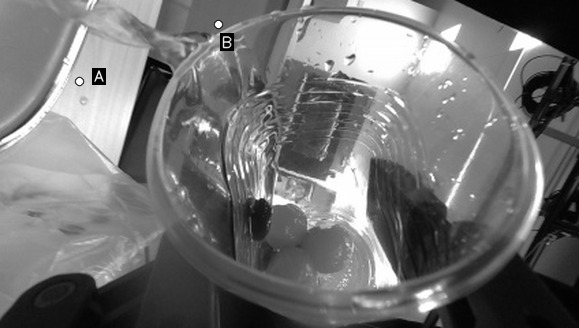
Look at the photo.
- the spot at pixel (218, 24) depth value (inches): 59.4
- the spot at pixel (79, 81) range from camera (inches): 12.1
